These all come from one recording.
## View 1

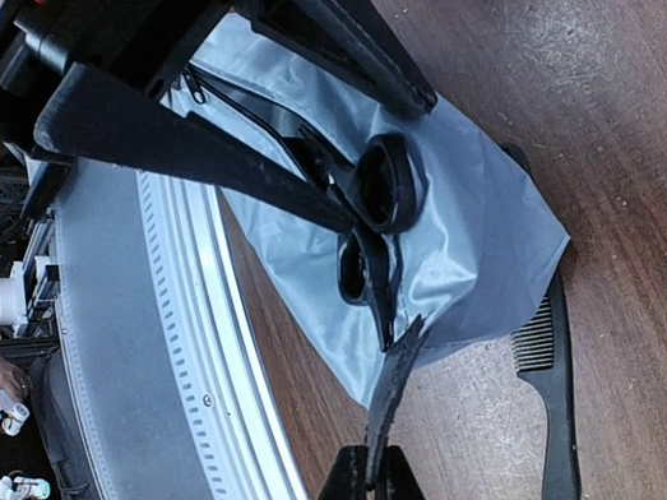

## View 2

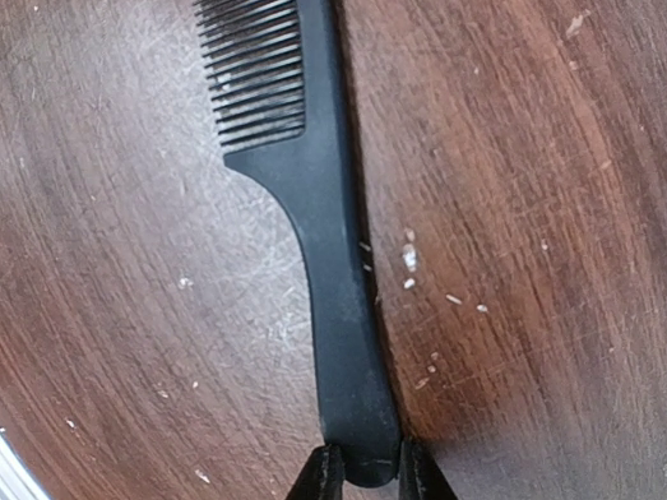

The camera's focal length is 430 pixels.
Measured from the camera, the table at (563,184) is 6.9 cm away.
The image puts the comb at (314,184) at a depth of 7.8 cm.
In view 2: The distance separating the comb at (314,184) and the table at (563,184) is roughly 4.5 cm.
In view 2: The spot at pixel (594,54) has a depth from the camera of 6.0 cm.
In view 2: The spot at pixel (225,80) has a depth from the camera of 7.8 cm.
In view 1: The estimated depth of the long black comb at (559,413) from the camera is 16.6 cm.
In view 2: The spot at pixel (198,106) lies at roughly 8.1 cm from the camera.
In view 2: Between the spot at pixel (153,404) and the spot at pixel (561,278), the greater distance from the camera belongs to the spot at pixel (153,404).
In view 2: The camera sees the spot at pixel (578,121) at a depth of 6.5 cm.
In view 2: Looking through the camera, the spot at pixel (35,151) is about 9.6 cm away.
